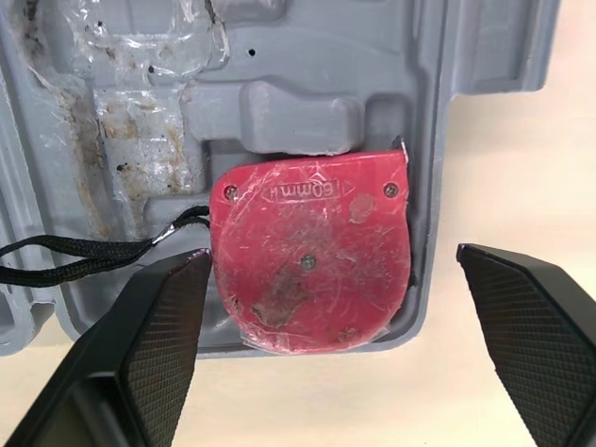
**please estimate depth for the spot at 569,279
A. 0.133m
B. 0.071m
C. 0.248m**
B

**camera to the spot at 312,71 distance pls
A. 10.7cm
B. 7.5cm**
A

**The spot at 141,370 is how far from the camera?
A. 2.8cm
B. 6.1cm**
B

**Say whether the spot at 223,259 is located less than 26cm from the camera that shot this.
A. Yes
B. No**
A

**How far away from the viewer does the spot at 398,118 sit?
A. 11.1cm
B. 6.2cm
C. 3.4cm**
A

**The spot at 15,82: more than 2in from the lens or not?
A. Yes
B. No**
A

